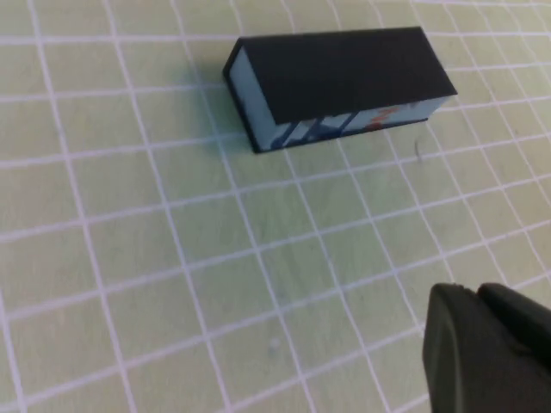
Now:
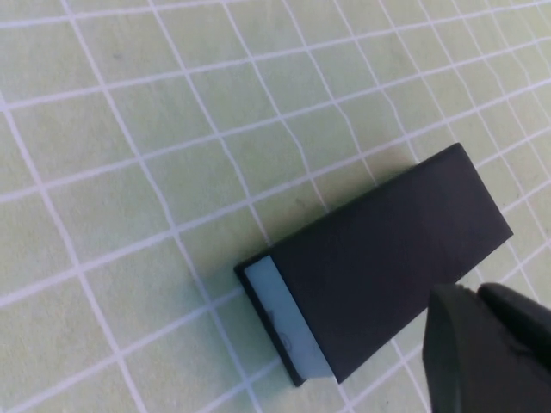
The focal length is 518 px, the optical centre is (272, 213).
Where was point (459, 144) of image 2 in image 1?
[420, 27]
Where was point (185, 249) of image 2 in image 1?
[188, 48]
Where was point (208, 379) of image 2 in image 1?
[191, 128]
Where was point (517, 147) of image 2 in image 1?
[496, 69]
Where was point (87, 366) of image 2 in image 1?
[109, 92]
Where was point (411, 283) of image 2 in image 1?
[352, 93]
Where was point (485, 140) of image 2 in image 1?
[464, 57]
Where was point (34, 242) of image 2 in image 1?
[89, 17]
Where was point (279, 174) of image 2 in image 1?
[270, 27]
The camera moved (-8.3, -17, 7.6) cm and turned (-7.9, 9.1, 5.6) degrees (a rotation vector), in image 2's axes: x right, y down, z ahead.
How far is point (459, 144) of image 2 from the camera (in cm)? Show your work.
In image 1: (420, 27)
Lens distortion: small
With the camera's turn undone = (420, 27) rotated by (7.9, -9.1, -5.6) degrees = (318, -62)
Disparity in y = -62 - 144 = -206 px
Pixels from centre = -62 - 213 = -275 px
Depth = (focal length · move down - pixels from centre · move ahead) / disparity = (518 · (-17) - (-275) · 7.6) / (-206) = (-8806 - (-2090)) / (-206) = -6716 / (-206) = 32.6 cm
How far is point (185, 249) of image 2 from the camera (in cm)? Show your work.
In image 1: (188, 48)
Lens distortion: small
With the camera's turn undone = (188, 48) rotated by (7.9, -9.1, -5.6) degrees = (72, -30)
Disparity in y = -30 - 249 = -279 px
Pixels from centre = -30 - 213 = -243 px
Depth = (focal length · move down - pixels from centre · move ahead) / disparity = (518 · (-17) - (-243) · 7.6) / (-279) = (-8806 - (-1846.8)) / (-279) = -6959.2 / (-279) = 24.9 cm
